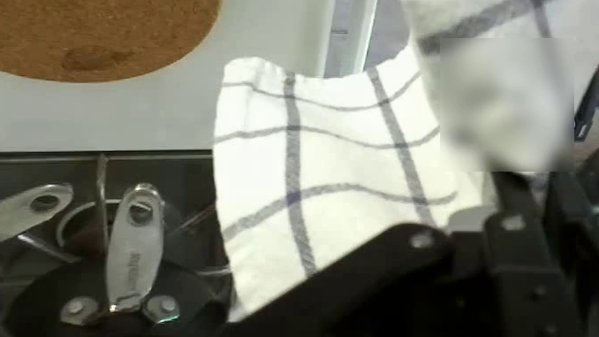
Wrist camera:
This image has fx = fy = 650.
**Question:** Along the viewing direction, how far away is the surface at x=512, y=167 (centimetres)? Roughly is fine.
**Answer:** 15 centimetres

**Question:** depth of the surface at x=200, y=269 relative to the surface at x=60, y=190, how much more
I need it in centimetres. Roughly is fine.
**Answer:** 21 centimetres

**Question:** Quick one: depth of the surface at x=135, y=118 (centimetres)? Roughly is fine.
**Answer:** 50 centimetres

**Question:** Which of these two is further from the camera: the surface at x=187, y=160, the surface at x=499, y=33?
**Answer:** the surface at x=187, y=160

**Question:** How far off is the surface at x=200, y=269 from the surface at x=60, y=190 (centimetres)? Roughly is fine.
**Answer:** 23 centimetres

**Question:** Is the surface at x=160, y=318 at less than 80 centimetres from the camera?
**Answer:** yes

